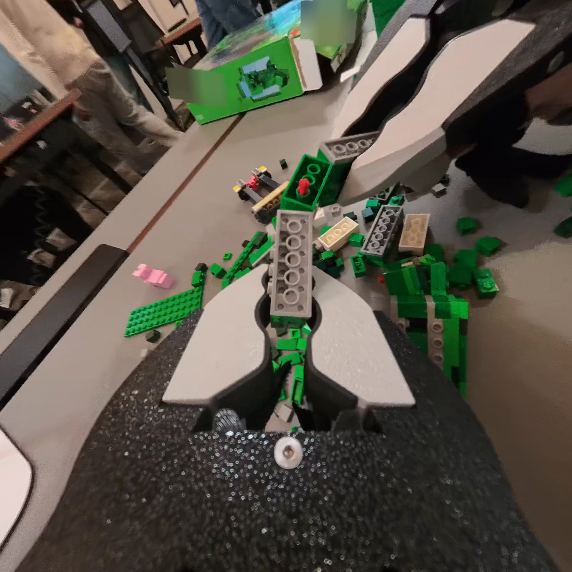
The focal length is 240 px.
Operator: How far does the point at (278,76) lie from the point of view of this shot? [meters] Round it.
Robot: 0.39 meters
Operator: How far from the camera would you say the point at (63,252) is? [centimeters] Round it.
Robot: 184 centimeters
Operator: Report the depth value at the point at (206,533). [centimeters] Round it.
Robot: 4 centimeters
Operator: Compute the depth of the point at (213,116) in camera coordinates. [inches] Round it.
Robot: 20 inches
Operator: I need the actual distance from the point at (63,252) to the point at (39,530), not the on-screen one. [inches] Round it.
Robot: 90 inches
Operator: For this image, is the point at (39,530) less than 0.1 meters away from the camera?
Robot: no
